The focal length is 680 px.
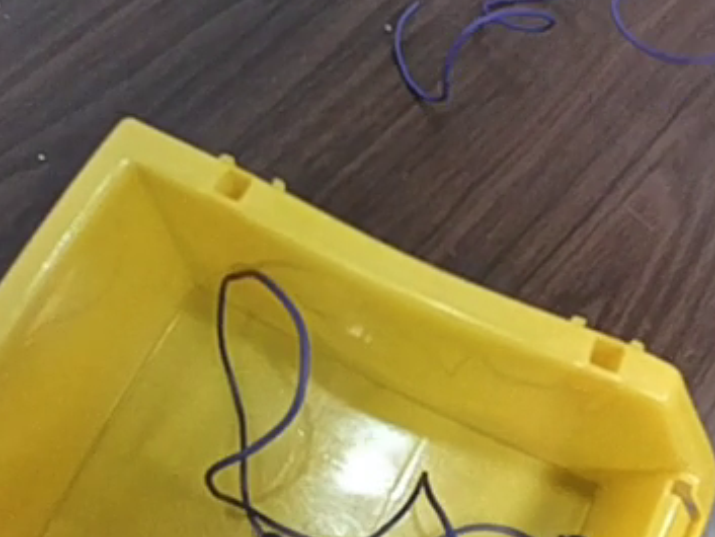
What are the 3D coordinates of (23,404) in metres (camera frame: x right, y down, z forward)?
(-0.080, 0.033, 0.148)

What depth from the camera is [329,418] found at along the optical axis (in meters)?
0.204

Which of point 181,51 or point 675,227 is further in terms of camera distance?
point 181,51

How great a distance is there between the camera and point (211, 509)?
0.193m

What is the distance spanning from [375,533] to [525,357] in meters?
0.084

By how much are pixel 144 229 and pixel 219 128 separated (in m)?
0.090

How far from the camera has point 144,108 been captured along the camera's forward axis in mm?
252

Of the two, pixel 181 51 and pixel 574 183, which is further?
pixel 181 51

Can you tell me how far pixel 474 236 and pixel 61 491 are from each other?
0.159 meters

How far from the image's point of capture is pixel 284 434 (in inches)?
7.96

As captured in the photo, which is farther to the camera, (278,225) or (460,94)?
(460,94)

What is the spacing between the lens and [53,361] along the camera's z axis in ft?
0.507

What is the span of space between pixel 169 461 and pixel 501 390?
0.103 m

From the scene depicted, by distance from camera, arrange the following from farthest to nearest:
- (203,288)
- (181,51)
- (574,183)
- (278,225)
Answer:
(181,51) → (574,183) → (203,288) → (278,225)

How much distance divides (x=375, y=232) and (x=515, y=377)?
3.74 inches

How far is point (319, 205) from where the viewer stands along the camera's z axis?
0.236 metres

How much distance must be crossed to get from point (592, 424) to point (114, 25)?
0.800ft

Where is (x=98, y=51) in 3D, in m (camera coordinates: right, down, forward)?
(-0.111, -0.089, 0.264)

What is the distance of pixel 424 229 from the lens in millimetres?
232

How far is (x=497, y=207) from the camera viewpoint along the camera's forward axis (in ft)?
0.775

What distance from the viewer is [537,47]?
0.267 metres

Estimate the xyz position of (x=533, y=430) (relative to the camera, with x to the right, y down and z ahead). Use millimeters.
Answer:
(47, 44, 177)

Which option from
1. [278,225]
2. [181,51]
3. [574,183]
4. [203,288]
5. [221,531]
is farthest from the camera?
[181,51]
